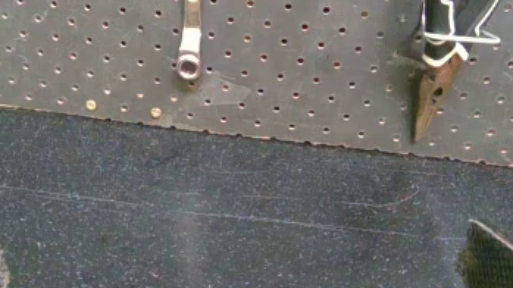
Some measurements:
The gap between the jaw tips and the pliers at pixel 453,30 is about 24.4 centimeters.
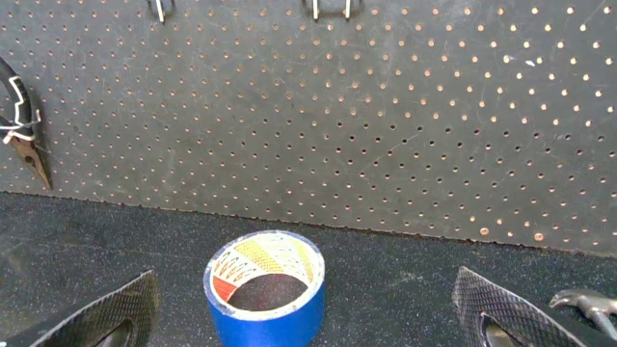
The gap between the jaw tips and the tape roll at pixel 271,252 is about 18.9 centimeters.
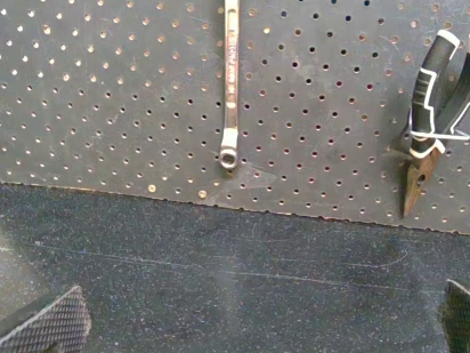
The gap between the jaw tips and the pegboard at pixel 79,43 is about 31.7 centimeters.
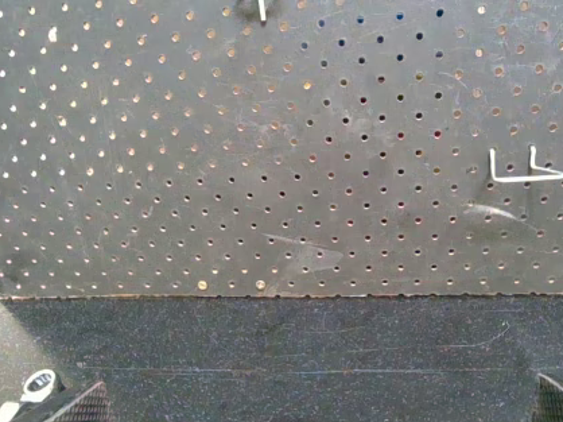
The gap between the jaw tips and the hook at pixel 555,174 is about 28.7 centimeters.
